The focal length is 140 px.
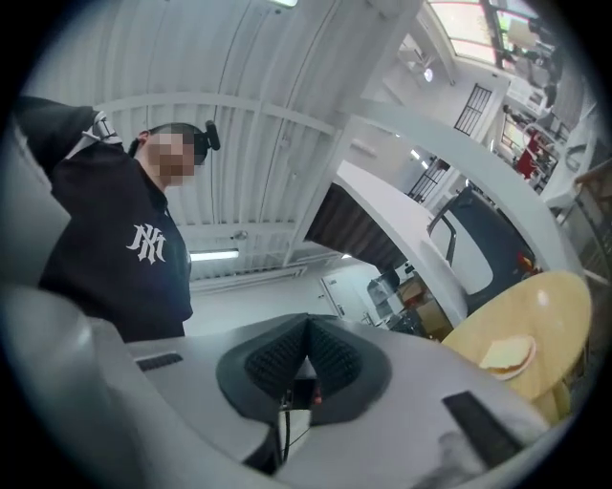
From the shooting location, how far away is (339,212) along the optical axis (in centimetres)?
240.2

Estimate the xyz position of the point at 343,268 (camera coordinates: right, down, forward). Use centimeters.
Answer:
(114.0, 81.7, 435.0)

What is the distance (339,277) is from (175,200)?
4.060 meters

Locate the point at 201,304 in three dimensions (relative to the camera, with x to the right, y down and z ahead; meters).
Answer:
(-2.250, 1.316, 2.533)

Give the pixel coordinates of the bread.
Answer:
[507,354]

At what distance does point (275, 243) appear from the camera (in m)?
2.783

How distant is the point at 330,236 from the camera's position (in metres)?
2.756

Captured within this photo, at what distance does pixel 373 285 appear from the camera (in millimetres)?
2316

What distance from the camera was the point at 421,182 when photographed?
4.830 metres

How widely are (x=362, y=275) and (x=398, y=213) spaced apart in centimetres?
316.3

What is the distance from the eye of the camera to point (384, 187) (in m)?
2.543

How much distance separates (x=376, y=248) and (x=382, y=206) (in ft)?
4.797

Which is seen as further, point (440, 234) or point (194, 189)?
point (194, 189)

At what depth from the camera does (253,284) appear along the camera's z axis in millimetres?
3117

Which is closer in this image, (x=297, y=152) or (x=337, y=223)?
(x=297, y=152)

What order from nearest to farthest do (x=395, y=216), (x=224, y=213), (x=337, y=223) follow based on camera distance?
(x=395, y=216)
(x=224, y=213)
(x=337, y=223)

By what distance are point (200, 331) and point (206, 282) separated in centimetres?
104.4

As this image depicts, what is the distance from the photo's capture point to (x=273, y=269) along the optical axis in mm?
3433
